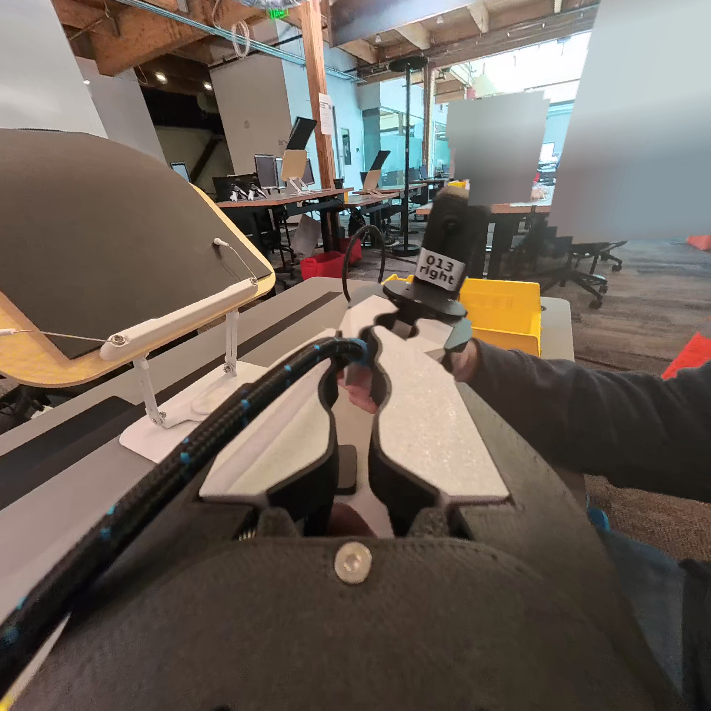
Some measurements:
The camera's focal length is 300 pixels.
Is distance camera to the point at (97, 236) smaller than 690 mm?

Yes.

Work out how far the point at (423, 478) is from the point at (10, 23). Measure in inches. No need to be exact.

About 214 in.

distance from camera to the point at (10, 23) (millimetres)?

About 2877 mm.

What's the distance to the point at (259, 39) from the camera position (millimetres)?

About 4985 mm.

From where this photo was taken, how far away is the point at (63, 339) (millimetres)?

About 283 mm.

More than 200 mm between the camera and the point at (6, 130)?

Yes.

